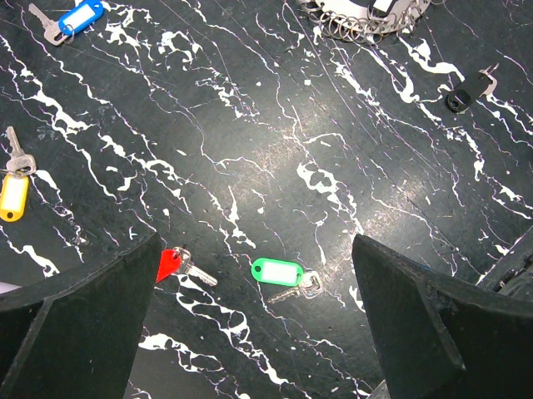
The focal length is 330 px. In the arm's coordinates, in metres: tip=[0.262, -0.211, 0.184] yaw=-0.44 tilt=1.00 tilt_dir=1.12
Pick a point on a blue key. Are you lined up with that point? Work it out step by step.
Blue key: pixel (80, 17)
Going straight down, the gripper lands at: (253, 243)
Offset right in the image ~ -0.176 m
Offset up in the image ~ 0.222 m
Image right, in the arm's axes = (cos(yaw), sin(yaw)) = (cos(-0.44), sin(-0.44)) = (0.905, -0.426)
Image up, in the arm's axes = (-sin(yaw), cos(yaw)) = (0.426, 0.905)
Move = offset right * image right + offset up * image up = -0.176 * (0.905, -0.426) + 0.222 * (0.426, 0.905) = (-0.065, 0.276) m
Target = tip + move = (0.262, -0.211) + (-0.065, 0.276) = (0.197, 0.065) m
Length of the move = sqrt((-0.065)**2 + 0.276**2) = 0.284 m
Lined up (within 0.02 m)? 0.284 >= 0.02, so no
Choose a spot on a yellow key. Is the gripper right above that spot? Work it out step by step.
Yellow key: pixel (13, 197)
Going straight down, the gripper lands at: (253, 243)
Offset right in the image ~ -0.230 m
Offset up in the image ~ 0.041 m
Image right, in the arm's axes = (cos(yaw), sin(yaw)) = (cos(-0.44), sin(-0.44)) = (0.905, -0.426)
Image up, in the arm's axes = (-sin(yaw), cos(yaw)) = (0.426, 0.905)
Move = offset right * image right + offset up * image up = -0.230 * (0.905, -0.426) + 0.041 * (0.426, 0.905) = (-0.191, 0.135) m
Target = tip + move = (0.262, -0.211) + (-0.191, 0.135) = (0.071, -0.076) m
Length of the move = sqrt((-0.191)**2 + 0.135**2) = 0.234 m
Lined up (within 0.02 m)? 0.234 >= 0.02, so no
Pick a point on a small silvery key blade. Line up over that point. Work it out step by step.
Small silvery key blade: pixel (21, 165)
Going straight down, the gripper lands at: (253, 243)
Offset right in the image ~ -0.226 m
Offset up in the image ~ 0.072 m
Image right, in the arm's axes = (cos(yaw), sin(yaw)) = (cos(-0.44), sin(-0.44)) = (0.905, -0.426)
Image up, in the arm's axes = (-sin(yaw), cos(yaw)) = (0.426, 0.905)
Move = offset right * image right + offset up * image up = -0.226 * (0.905, -0.426) + 0.072 * (0.426, 0.905) = (-0.174, 0.161) m
Target = tip + move = (0.262, -0.211) + (-0.174, 0.161) = (0.088, -0.050) m
Length of the move = sqrt((-0.174)**2 + 0.161**2) = 0.237 m
Lined up already (within 0.02 m)? 0.237 >= 0.02, so no
